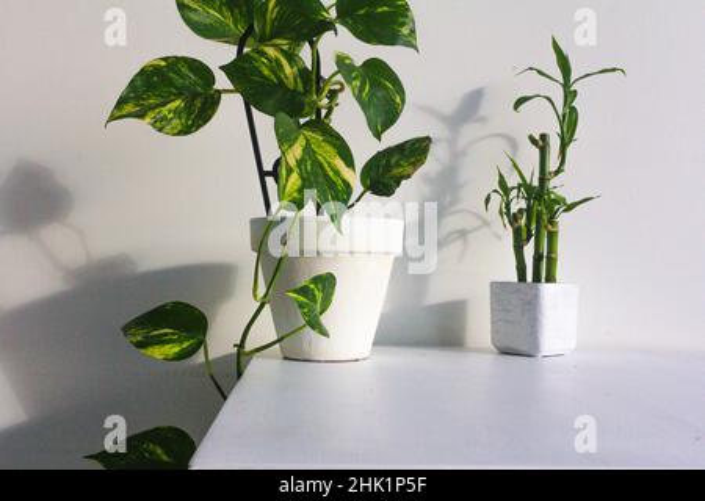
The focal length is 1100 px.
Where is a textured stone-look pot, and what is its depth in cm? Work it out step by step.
Location: (351, 276)
Edge pixels: (314, 360), (350, 216)
Size in the image = √((350 − 314)² + (360 − 216)²) = 148 px
Actual size ≈ 13.4 cm
Depth = focal length × actual size ÷ size in the image = 1100 × 13.4 ÷ 148 = 99.6 cm
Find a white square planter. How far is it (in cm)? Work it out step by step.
Location: (535, 318)
Edge pixels: (492, 313), (577, 323)
Size in the image = √((577 − 492)² + (323 − 313)²) = 86 px
Actual size ≈ 8.2 cm
Depth = focal length × actual size ÷ size in the image = 1100 × 8.2 ÷ 86 = 104.9 cm
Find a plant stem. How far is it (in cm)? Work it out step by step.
Location: (541, 207)
Edge pixels: (538, 282), (545, 133)
Size in the image = √((545 − 538)² + (282 − 133)²) = 149 px
Actual size ≈ 14.7 cm
Depth = focal length × actual size ÷ size in the image = 1100 × 14.7 ÷ 149 = 108.5 cm
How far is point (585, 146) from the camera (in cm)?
117.1
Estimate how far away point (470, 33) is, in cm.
116.3
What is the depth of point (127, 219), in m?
1.147
